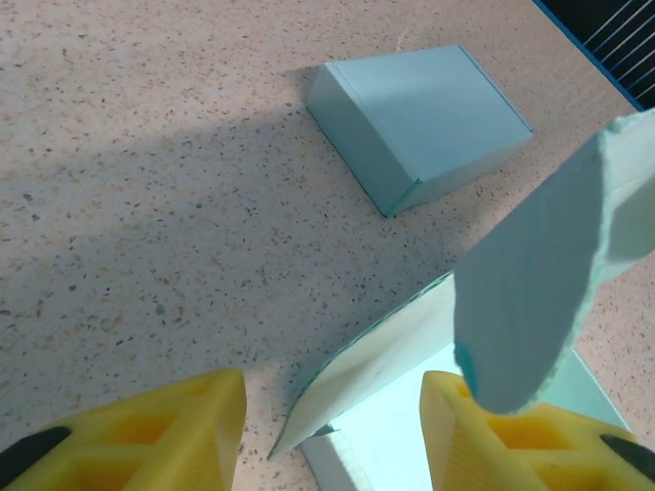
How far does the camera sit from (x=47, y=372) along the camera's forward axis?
0.533 feet

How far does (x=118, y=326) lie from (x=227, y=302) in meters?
0.051

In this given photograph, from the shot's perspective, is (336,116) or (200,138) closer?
(200,138)

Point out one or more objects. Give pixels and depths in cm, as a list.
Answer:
- closed box (415, 123): 26.4 cm

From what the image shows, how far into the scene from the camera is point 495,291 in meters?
0.069

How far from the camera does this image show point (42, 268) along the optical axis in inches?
7.05

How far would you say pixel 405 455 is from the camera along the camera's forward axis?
0.661 feet

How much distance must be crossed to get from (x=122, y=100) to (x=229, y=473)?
0.743 feet

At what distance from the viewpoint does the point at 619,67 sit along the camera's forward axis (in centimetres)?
57.4

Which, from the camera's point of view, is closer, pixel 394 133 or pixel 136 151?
pixel 136 151

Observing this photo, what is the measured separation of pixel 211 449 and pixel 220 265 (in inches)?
5.81

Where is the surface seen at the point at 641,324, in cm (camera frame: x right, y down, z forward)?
(25.8, 6.6, 32.4)

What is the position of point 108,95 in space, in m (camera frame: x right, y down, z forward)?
(-0.129, -0.088, 0.233)

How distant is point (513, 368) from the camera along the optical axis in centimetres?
6.1

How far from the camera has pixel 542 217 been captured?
62 millimetres

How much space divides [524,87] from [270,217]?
14.20 inches

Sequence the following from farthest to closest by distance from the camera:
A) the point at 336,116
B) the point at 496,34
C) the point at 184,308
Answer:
the point at 496,34 → the point at 336,116 → the point at 184,308

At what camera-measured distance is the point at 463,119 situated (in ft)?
0.944
